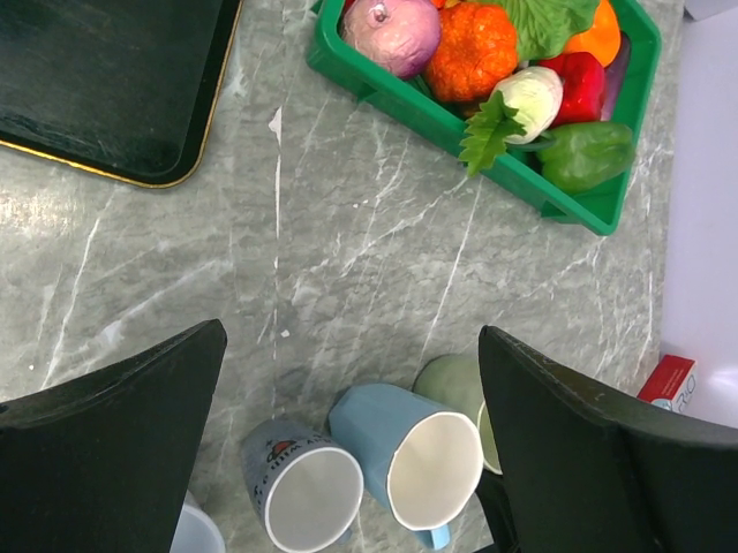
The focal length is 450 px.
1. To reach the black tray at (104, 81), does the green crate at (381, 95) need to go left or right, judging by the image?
left
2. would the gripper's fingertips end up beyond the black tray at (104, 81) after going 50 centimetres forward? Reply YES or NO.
YES
